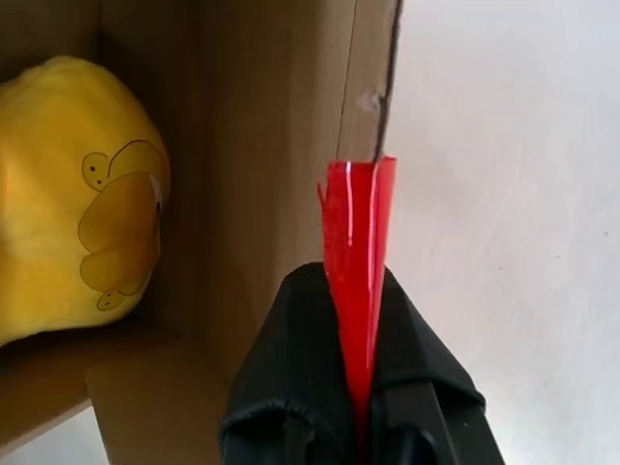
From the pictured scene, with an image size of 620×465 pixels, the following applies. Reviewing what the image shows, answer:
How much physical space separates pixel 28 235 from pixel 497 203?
16.1 centimetres

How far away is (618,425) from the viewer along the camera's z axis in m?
0.168

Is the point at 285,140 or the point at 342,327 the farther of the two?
the point at 285,140

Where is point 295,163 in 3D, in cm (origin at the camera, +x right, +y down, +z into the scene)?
(-0.5, -2.2, 14.8)

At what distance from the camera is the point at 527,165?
0.174 m

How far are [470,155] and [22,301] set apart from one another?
0.536 ft

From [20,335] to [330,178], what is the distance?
13.1 cm

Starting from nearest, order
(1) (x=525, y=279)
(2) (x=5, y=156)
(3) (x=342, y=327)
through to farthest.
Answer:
(3) (x=342, y=327) → (2) (x=5, y=156) → (1) (x=525, y=279)

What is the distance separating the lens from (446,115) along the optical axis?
183 millimetres

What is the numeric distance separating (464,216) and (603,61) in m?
0.071

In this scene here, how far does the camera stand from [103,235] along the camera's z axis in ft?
0.492

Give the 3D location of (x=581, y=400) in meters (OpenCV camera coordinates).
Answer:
(0.101, 0.062, 0.172)

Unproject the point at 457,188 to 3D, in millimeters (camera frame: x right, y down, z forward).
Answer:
(57, -17, 184)

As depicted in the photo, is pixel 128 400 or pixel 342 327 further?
pixel 128 400

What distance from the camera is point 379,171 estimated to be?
0.061m

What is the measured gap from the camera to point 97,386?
0.150 m

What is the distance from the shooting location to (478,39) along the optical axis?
0.176 metres

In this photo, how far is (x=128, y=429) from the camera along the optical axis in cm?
13.3

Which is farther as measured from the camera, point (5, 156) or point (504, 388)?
point (504, 388)

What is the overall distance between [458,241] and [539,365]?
56 mm

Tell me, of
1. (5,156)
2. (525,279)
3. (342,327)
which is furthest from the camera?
(525,279)

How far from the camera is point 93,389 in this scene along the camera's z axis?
14.8cm

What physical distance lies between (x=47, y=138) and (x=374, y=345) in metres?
0.123
